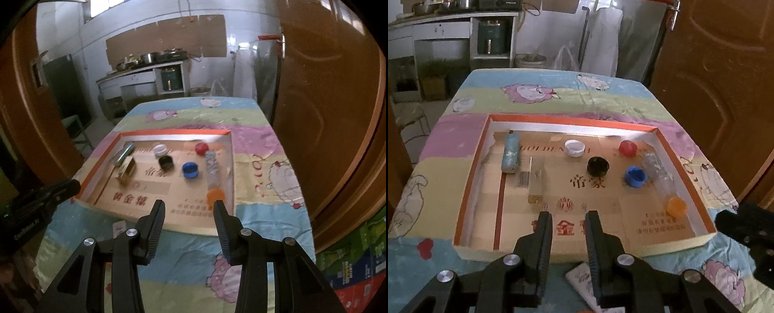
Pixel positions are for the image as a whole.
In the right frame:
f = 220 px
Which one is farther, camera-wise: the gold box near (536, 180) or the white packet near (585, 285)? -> gold box
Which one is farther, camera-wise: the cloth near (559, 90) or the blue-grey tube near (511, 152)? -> cloth
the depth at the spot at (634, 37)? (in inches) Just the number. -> 59.0
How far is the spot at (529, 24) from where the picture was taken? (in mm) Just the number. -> 1705
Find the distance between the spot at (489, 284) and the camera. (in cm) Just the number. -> 5.9
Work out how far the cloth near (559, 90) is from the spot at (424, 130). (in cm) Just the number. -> 123.6
